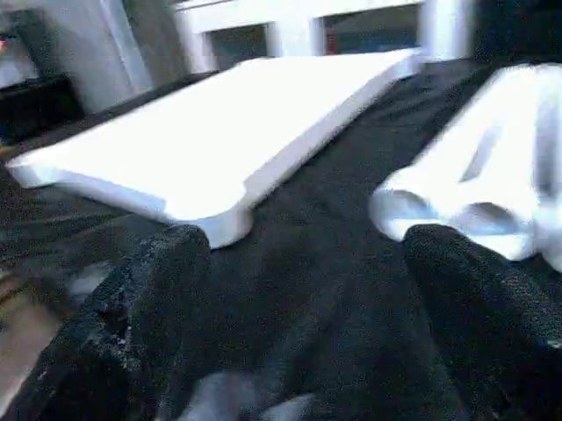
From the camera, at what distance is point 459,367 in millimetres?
77

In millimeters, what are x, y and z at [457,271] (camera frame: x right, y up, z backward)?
(40, -13, -79)

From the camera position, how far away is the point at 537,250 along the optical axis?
0.703ft

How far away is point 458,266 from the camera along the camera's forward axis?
0.08 metres

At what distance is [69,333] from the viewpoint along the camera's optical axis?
58 millimetres

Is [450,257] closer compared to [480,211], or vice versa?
[450,257]

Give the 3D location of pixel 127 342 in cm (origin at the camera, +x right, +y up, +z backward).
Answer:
(-2.8, -2.4, -6.3)

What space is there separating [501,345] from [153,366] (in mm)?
68

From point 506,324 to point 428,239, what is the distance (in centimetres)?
3.0

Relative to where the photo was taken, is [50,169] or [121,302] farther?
[50,169]

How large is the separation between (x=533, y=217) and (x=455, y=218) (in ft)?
0.15

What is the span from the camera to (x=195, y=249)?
8.8 cm

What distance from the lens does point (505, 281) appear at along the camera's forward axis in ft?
0.22

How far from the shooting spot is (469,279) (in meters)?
0.07

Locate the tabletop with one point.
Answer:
(219, 132)

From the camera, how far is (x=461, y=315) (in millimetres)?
77

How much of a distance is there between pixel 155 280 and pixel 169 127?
45.9 centimetres

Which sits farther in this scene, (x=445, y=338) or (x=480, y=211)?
(x=480, y=211)
